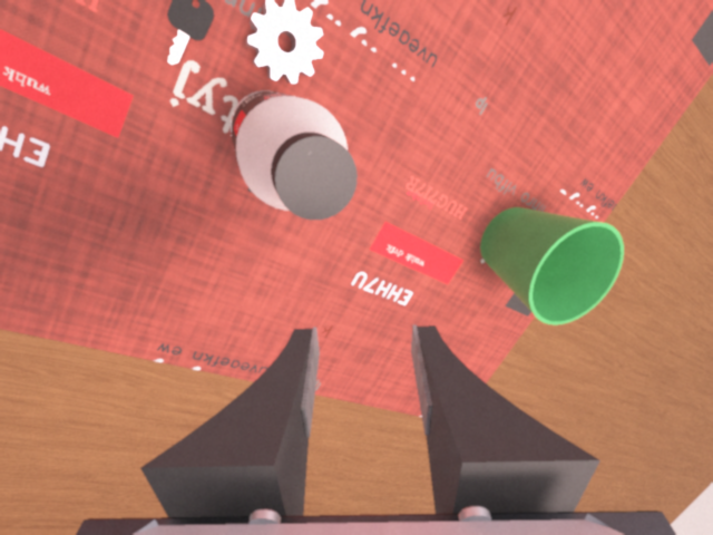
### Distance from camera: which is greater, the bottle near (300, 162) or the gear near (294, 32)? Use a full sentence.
Measured from the camera, the farther of the bottle near (300, 162) and the gear near (294, 32) is the gear.

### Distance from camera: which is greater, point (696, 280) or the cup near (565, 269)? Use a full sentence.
Measured from the camera, the farther of point (696, 280) and the cup near (565, 269) is point (696, 280).

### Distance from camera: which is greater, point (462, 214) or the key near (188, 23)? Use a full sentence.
Measured from the camera, the farther of point (462, 214) and the key near (188, 23) is point (462, 214).

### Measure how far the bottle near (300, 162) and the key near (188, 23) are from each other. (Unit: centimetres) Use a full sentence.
The vector from the bottle near (300, 162) to the key near (188, 23) has a length of 16.2 centimetres.

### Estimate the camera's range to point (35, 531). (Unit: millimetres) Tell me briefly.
The distance from the camera to point (35, 531) is 1280 millimetres.

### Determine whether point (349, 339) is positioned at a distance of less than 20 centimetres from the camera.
Nope.

